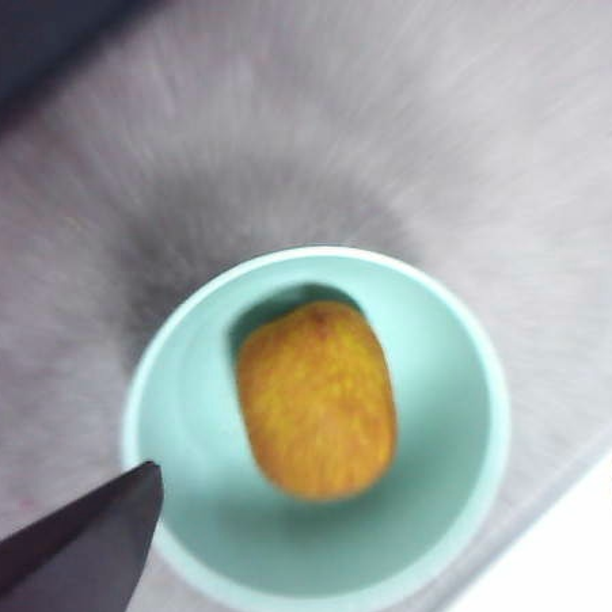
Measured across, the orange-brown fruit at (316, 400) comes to 5.2 cm.
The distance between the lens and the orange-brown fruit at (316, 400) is 20.4 cm.
